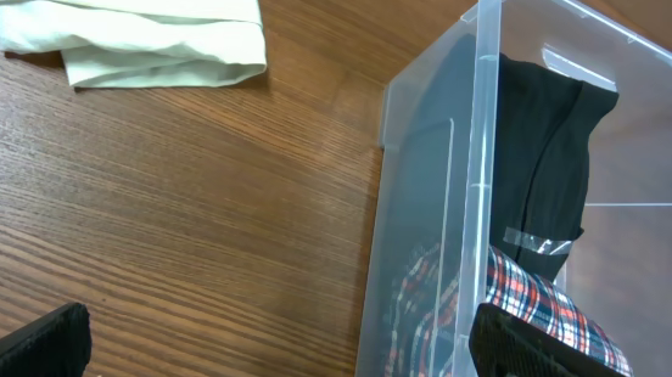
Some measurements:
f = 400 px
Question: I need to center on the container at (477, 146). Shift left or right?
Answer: right

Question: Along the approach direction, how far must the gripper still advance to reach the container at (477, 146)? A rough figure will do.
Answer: 14 cm

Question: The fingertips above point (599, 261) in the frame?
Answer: no

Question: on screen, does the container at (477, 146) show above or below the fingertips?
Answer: above

